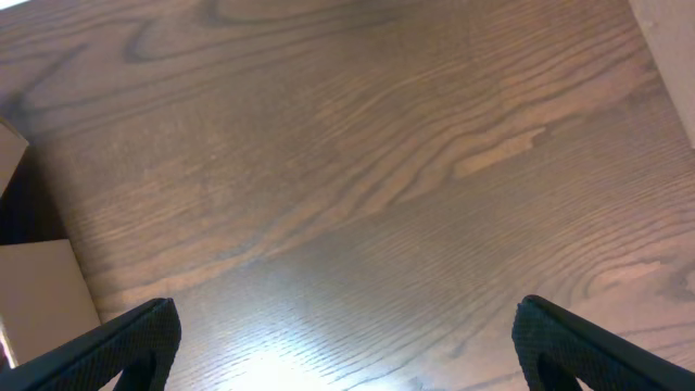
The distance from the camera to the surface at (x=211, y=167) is 0.377 m.
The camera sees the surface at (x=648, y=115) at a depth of 0.404 m.
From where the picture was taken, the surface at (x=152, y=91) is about 0.378 m away.
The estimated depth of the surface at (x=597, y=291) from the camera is 0.392 m.
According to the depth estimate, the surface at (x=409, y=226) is 0.385 m from the camera.
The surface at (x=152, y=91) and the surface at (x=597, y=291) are 0.539 m apart.
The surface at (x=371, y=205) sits 0.384 m from the camera.
